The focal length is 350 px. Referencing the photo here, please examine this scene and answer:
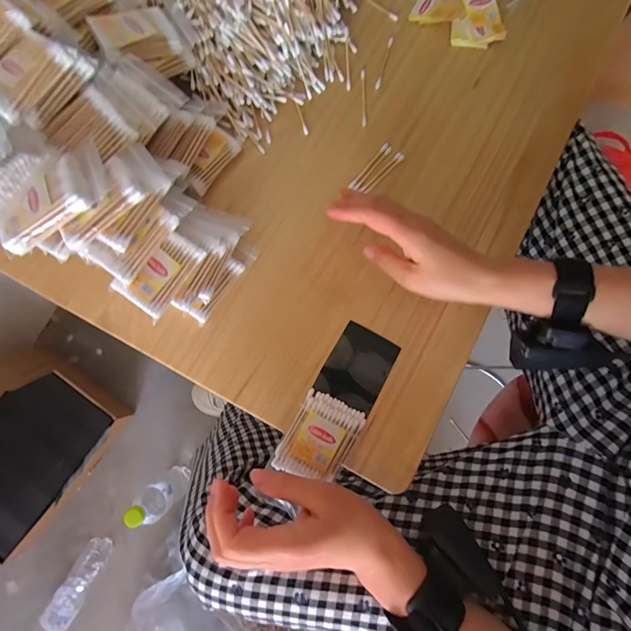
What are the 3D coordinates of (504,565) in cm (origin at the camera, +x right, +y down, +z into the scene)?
(16.8, 22.2, 31.3)

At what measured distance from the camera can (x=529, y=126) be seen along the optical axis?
40.6 cm

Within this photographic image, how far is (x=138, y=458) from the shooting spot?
82.9 centimetres

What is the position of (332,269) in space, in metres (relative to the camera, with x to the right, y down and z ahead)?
(0.018, -0.049, 0.373)

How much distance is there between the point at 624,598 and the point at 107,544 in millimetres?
915

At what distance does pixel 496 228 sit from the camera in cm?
37.8

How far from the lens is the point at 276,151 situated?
0.394 m

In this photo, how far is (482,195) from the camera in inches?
15.30

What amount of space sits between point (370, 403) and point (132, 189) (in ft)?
0.925

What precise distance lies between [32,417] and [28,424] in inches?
0.57

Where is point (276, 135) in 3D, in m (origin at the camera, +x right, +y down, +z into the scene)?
(-0.044, -0.205, 0.400)

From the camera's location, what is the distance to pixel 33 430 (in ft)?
2.504

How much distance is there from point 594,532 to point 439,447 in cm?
59.5

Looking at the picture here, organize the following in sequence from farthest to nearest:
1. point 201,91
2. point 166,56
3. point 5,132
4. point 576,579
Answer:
point 201,91, point 166,56, point 576,579, point 5,132

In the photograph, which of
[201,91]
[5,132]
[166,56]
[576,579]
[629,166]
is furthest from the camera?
[629,166]

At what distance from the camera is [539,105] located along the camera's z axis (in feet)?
1.369

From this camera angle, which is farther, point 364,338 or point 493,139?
point 493,139

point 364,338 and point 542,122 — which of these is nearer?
point 364,338

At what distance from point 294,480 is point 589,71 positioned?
575 mm

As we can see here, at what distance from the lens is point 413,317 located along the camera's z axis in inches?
14.41

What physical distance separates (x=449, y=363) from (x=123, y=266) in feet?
1.043

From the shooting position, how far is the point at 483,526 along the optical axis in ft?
1.090
